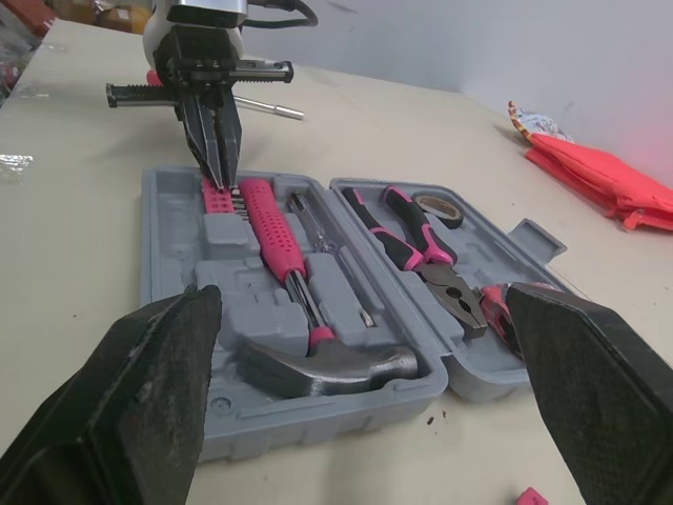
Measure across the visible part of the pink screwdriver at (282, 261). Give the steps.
True span: about 2.0 cm
Edge pixels: (269, 267), (301, 253)
Span in the image = sqrt((301 - 269)^2 + (267 - 253)^2) = 35 px
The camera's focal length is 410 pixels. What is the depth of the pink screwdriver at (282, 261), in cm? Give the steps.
Distance from the camera = focal length * true span / span in the image = 410 * 2.0 / 35 = 23.4 cm
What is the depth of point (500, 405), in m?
0.192
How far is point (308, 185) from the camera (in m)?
0.294
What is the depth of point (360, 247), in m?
0.240
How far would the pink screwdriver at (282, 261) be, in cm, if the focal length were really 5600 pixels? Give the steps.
Distance from the camera = focal length * true span / span in the image = 5600 * 2.0 / 35 = 320.0 cm
